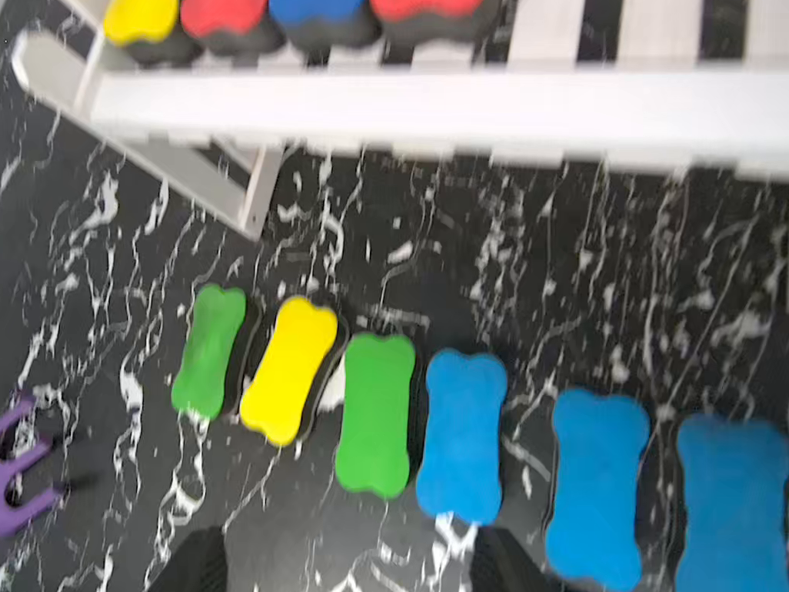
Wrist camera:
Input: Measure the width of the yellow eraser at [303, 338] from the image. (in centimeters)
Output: roughly 3.3 centimeters
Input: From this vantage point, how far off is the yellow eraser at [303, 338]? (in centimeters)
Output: roughly 29.0 centimeters
